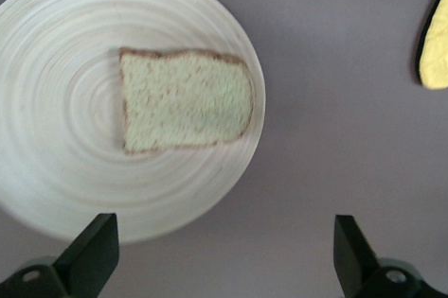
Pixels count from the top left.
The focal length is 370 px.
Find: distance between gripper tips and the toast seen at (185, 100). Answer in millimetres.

252 millimetres

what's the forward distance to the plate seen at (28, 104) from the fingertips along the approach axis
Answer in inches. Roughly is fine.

8 inches

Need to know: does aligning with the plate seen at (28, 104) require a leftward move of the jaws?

yes

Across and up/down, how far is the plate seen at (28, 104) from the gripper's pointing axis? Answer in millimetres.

212 millimetres left / 37 millimetres up

